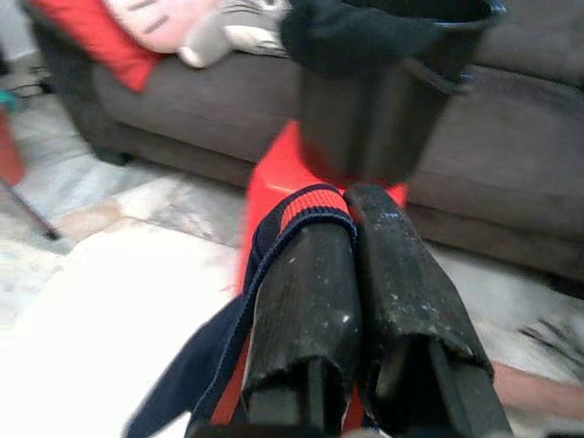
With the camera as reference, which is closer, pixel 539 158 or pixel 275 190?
pixel 275 190

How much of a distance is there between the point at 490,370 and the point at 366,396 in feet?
0.089

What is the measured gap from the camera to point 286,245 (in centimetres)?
6.6

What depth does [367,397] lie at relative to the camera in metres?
0.071

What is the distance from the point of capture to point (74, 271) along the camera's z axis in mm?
977

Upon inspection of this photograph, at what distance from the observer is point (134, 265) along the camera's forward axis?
100.4 centimetres

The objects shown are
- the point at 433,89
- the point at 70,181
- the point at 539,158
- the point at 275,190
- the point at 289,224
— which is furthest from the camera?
the point at 70,181

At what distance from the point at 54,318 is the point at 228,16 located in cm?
84.8

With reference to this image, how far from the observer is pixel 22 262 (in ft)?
3.241

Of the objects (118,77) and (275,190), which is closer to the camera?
(275,190)

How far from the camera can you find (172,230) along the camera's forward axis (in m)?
1.107

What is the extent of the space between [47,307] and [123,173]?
53.5 cm

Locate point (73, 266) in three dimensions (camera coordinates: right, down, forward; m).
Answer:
(-0.587, 0.140, 0.986)

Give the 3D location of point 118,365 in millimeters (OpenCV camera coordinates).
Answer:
(-384, 333, 812)

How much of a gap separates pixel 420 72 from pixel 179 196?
945mm

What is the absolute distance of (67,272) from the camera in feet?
3.192

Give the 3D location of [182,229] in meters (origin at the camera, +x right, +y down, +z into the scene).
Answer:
(-0.328, 0.044, 1.110)

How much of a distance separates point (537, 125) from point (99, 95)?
114.9cm

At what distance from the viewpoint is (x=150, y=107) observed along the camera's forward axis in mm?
997

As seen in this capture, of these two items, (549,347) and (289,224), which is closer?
(289,224)

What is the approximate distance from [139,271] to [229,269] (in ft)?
0.789

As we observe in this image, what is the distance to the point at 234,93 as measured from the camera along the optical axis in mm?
923

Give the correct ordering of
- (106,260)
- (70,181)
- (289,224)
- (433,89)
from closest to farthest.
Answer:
1. (289,224)
2. (433,89)
3. (106,260)
4. (70,181)
